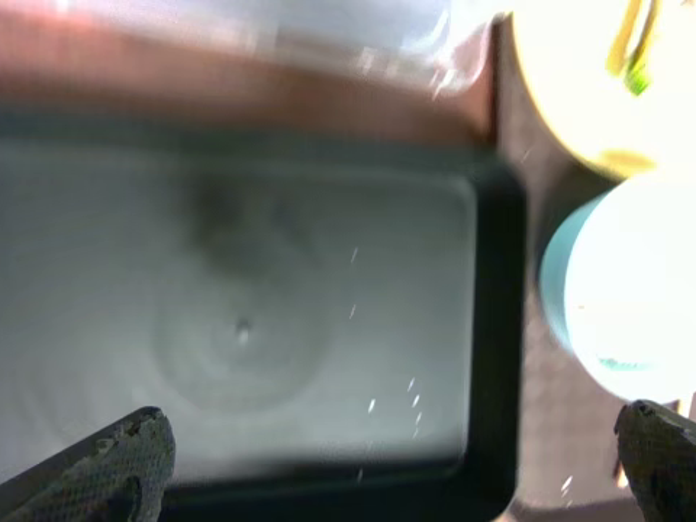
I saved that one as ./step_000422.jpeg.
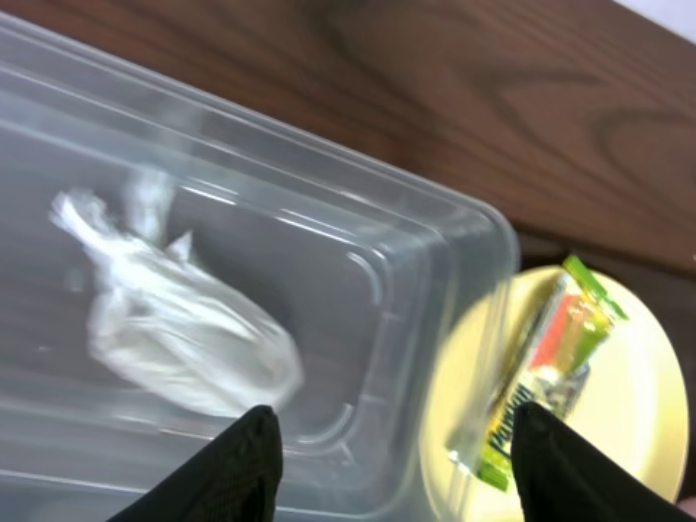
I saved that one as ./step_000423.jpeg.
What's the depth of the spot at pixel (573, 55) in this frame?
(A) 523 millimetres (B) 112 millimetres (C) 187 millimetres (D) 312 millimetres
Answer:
D
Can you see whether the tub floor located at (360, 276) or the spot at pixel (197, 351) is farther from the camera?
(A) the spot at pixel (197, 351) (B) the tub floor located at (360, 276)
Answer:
B
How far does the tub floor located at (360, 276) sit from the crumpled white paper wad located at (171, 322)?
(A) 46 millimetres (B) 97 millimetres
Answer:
B
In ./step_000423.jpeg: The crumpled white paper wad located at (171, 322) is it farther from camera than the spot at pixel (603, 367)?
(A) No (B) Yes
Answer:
A
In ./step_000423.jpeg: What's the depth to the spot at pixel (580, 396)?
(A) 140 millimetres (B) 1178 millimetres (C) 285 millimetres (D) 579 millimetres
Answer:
C
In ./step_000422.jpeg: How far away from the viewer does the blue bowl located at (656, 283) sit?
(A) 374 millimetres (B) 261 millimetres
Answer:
B
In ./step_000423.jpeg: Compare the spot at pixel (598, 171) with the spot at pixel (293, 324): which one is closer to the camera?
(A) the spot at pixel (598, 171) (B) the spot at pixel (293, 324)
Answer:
B
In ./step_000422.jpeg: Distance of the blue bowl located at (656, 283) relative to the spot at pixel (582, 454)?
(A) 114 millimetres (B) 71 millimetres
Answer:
A
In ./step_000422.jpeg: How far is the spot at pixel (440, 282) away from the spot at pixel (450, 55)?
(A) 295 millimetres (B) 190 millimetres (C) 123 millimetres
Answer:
C
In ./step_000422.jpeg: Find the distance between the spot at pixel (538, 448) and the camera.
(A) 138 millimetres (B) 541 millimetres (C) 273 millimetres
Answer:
C
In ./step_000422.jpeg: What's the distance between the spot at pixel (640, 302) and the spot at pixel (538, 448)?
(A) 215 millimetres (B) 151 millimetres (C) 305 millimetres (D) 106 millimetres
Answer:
D
